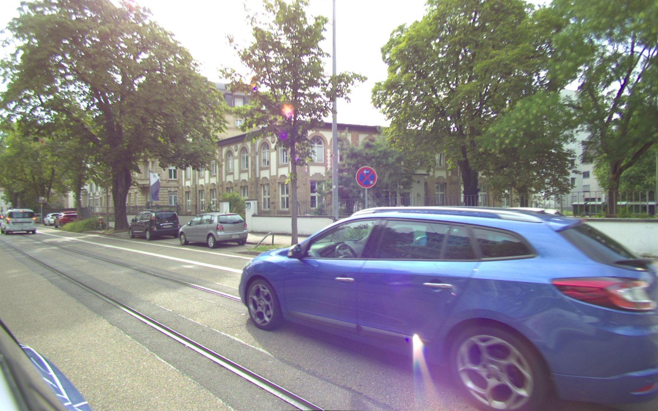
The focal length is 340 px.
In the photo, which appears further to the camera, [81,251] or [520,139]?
[520,139]

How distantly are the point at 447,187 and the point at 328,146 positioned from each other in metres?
12.0

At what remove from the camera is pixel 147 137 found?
66.9 feet

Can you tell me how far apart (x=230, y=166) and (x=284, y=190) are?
337 inches

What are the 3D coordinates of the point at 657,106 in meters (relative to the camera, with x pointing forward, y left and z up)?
(12.33, -12.04, 3.43)

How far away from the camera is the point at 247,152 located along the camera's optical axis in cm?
3129

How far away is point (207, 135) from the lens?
2399 cm

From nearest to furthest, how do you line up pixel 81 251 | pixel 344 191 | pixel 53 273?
pixel 53 273
pixel 81 251
pixel 344 191

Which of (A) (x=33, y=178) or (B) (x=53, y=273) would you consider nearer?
(B) (x=53, y=273)

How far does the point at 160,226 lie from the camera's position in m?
18.5

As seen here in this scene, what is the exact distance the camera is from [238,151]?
105 feet

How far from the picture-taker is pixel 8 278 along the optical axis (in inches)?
305

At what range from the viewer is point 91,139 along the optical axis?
79.6 ft

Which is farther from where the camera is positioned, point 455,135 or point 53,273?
point 455,135

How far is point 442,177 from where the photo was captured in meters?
30.9

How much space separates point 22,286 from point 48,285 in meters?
0.44

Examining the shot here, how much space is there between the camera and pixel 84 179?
1261 inches

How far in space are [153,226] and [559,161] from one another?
2119 centimetres

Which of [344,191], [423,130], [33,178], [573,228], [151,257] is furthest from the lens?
[33,178]

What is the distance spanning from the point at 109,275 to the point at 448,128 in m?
18.4

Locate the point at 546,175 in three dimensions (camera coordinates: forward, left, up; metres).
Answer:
(16.75, -10.88, 1.38)

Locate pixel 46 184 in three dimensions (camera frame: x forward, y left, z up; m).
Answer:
(44.27, 35.89, 2.46)

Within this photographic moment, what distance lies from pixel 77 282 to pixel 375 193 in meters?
16.4
